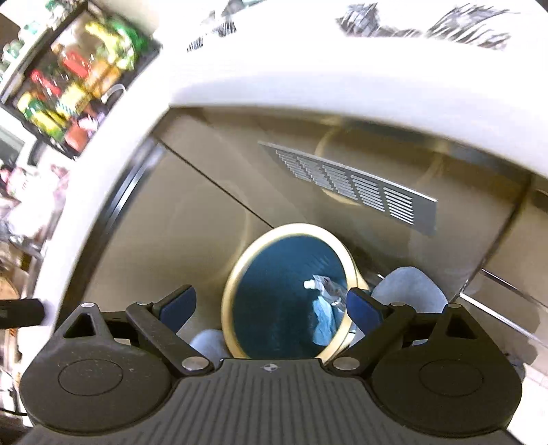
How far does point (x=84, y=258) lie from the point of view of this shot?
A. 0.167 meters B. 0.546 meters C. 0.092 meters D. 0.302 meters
D
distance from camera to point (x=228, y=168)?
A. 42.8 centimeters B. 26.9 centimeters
A
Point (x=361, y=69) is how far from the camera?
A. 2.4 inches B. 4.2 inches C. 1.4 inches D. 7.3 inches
B
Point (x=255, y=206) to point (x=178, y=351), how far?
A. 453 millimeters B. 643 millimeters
A
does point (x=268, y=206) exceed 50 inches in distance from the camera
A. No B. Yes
A
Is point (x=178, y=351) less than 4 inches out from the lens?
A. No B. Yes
B
